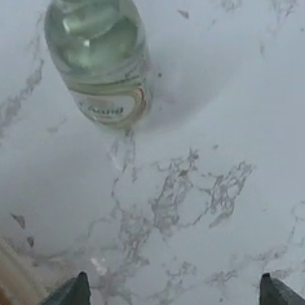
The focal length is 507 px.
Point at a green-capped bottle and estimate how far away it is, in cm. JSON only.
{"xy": [98, 37], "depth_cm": 30.3}
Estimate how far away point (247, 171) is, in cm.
41.2
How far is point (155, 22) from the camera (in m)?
0.443
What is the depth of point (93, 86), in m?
0.334
